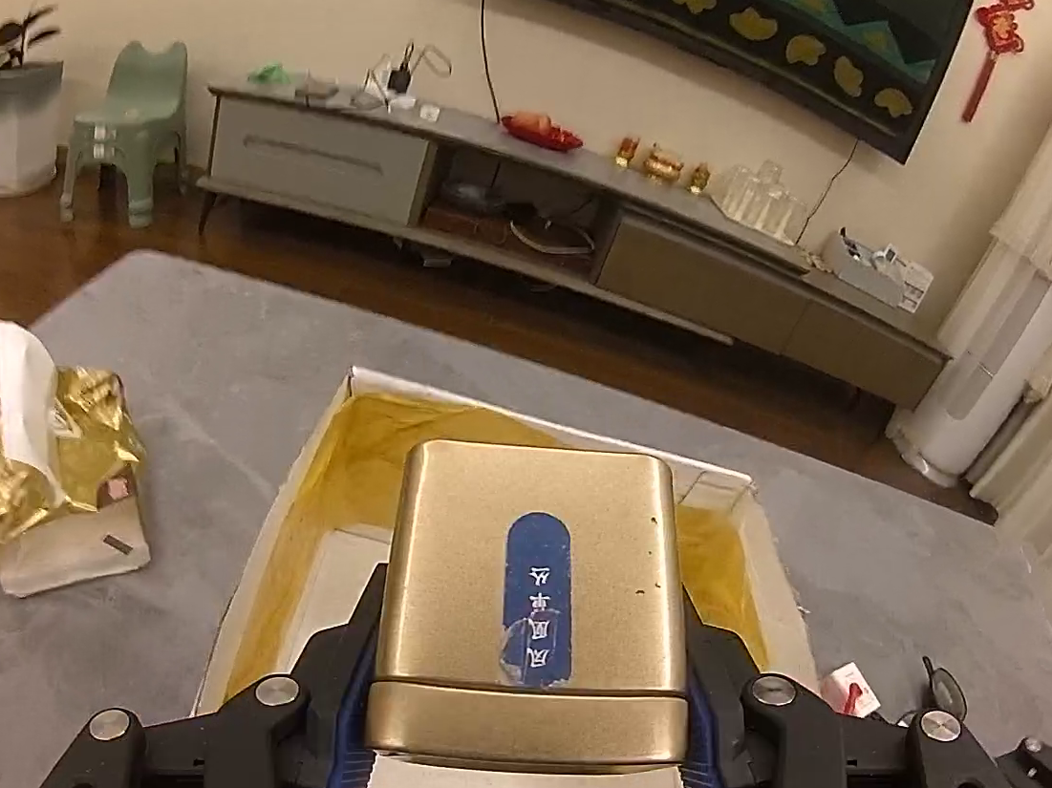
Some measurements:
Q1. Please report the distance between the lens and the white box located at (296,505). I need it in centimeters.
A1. 23.0

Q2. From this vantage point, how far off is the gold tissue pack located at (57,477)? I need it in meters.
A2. 0.225

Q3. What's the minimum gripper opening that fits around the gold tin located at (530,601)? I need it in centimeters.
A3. 4.8

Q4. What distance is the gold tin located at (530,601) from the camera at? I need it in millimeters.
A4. 90

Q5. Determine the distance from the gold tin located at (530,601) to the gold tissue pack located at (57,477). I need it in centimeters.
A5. 27.1

